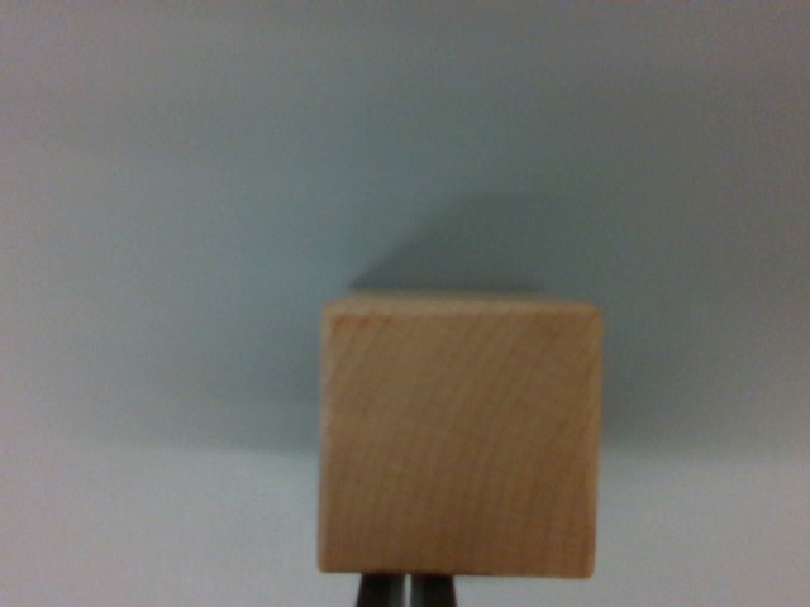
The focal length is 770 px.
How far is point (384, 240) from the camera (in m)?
0.159
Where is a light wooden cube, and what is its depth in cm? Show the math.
Location: (460, 436)
Endpoints: (322, 432), (599, 437)
Span in pixels = √((599 - 322)² + (437 - 432)²) = 277 px
Actual span ≈ 4.4 cm
Depth = focal length × actual span / span in pixels = 770 × 4.4 / 277 = 12.2 cm
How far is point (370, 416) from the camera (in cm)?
12.1
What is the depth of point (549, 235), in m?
0.160
